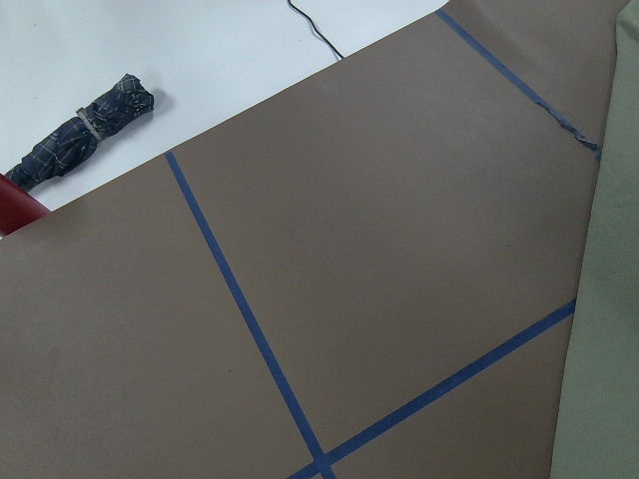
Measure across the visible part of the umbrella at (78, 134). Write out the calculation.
True size ≈ 5.7 cm
Opposite edges: (68, 121), (92, 153)
Size in pixels = √((92 − 68)² + (153 − 121)²) = 40 px
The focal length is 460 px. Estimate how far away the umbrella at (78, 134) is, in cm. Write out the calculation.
Depth = focal length × true size / size in pixels = 460 × 5.7 / 40 = 65.5 cm
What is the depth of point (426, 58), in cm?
58.2
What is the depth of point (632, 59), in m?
0.535
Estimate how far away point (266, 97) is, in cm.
72.4
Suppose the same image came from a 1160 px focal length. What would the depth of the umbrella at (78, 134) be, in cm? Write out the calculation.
Depth = focal length × true size / size in pixels = 1160 × 5.7 / 40 = 165.3 cm
